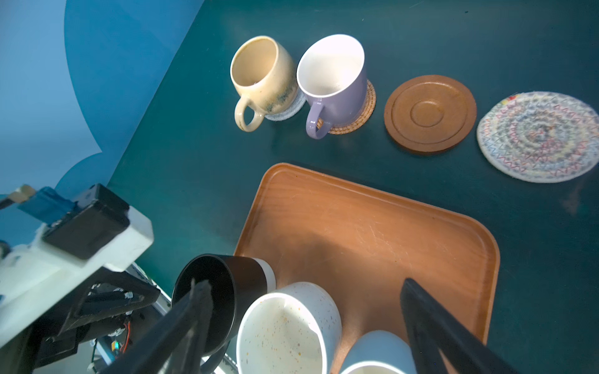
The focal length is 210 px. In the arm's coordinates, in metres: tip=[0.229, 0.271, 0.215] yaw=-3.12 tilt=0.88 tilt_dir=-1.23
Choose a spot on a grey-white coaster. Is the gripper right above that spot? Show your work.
Grey-white coaster: pixel (288, 112)
Going straight down, the gripper lands at: (354, 268)
Error right in the picture ≈ -0.093 m
Error up in the picture ≈ 0.241 m
Picture right, in the arm's axes = (cos(yaw), sin(yaw)) = (cos(-3.12), sin(-3.12)) = (-1.000, -0.022)
Picture up, in the arm's axes = (-sin(yaw), cos(yaw)) = (0.022, -1.000)
Move = error right * picture right + error up * picture up = -0.093 * (-1.000, -0.022) + 0.241 * (0.022, -1.000) = (0.098, -0.239) m
Goal = tip + move = (0.229, 0.271) + (0.098, -0.239) = (0.327, 0.032) m
Distance to move = sqrt(0.098^2 + (-0.239)^2) = 0.258 m
Lined up (within 0.02 m)? 0.258 >= 0.02, so no
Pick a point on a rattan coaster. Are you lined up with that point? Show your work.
Rattan coaster: pixel (369, 105)
Going straight down, the gripper lands at: (354, 268)
Error right in the picture ≈ 0.044 m
Error up in the picture ≈ 0.219 m
Picture right, in the arm's axes = (cos(yaw), sin(yaw)) = (cos(-3.12), sin(-3.12)) = (-1.000, -0.022)
Picture up, in the arm's axes = (-sin(yaw), cos(yaw)) = (0.022, -1.000)
Move = error right * picture right + error up * picture up = 0.044 * (-1.000, -0.022) + 0.219 * (0.022, -1.000) = (-0.039, -0.220) m
Goal = tip + move = (0.229, 0.271) + (-0.039, -0.220) = (0.190, 0.051) m
Distance to move = sqrt((-0.039)^2 + (-0.220)^2) = 0.223 m
Lined up (within 0.02 m)? 0.223 >= 0.02, so no
